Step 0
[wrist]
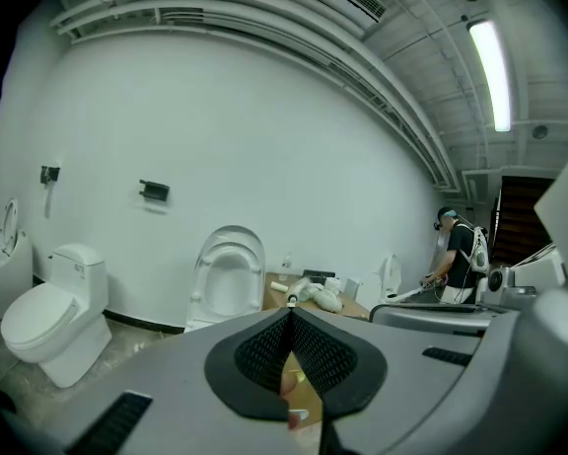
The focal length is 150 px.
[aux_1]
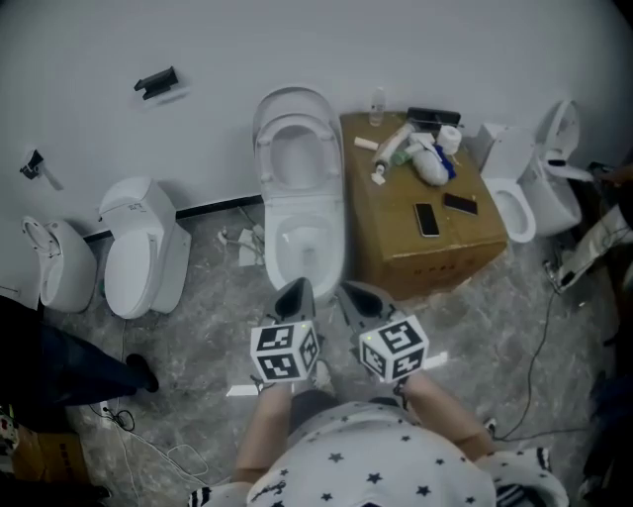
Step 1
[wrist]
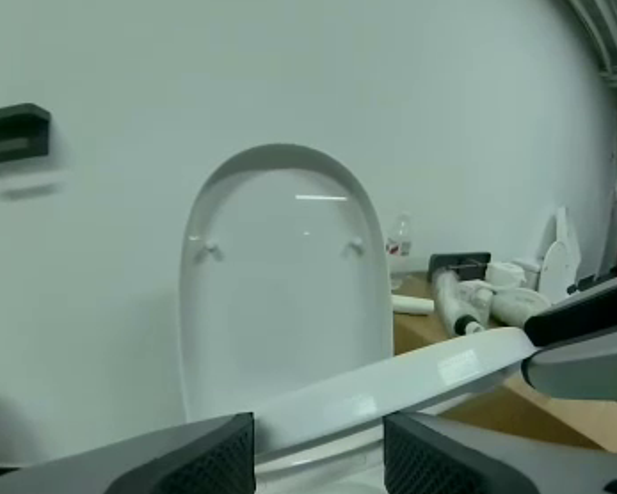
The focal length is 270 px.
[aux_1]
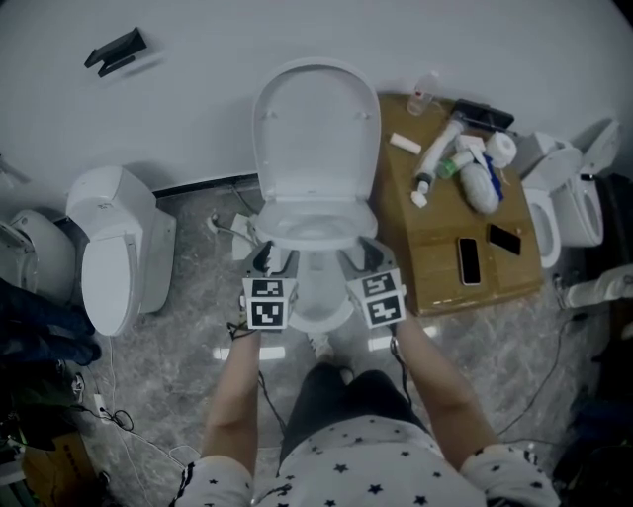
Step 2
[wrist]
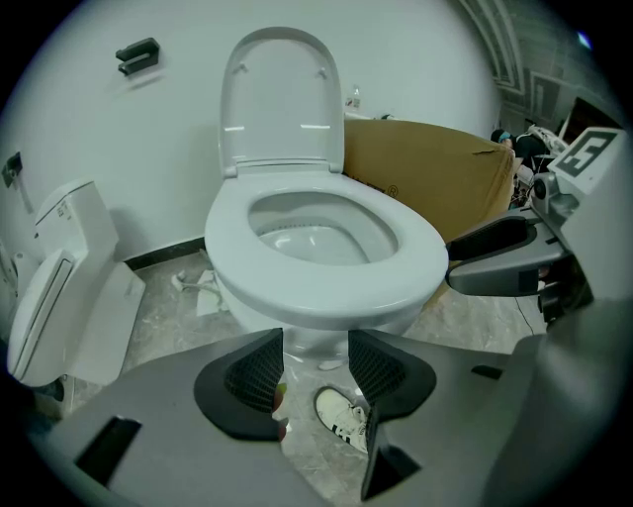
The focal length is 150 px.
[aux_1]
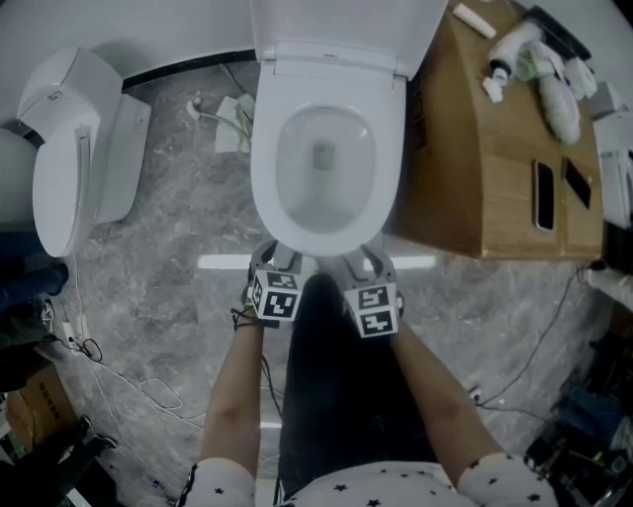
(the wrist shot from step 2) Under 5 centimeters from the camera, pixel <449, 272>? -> No
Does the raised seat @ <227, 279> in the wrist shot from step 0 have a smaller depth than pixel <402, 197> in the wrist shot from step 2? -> No
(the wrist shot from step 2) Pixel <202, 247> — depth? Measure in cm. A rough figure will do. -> 76
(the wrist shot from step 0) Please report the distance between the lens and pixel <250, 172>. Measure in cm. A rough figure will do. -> 98
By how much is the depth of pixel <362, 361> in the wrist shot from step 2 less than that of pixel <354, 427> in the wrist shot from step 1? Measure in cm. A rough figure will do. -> 2
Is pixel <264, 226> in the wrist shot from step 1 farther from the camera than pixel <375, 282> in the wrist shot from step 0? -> No
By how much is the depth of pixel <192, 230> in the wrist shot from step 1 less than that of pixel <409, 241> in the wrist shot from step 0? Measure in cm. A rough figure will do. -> 144
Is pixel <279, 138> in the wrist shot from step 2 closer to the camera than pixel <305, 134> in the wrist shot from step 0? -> Yes
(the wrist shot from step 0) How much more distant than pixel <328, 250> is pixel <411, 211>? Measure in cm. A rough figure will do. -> 53
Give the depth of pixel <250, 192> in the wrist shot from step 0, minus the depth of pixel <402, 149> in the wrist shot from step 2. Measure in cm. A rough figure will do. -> 70
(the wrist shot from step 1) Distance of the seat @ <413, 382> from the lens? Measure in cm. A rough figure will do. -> 11
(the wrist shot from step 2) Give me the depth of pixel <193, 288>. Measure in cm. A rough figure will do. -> 58
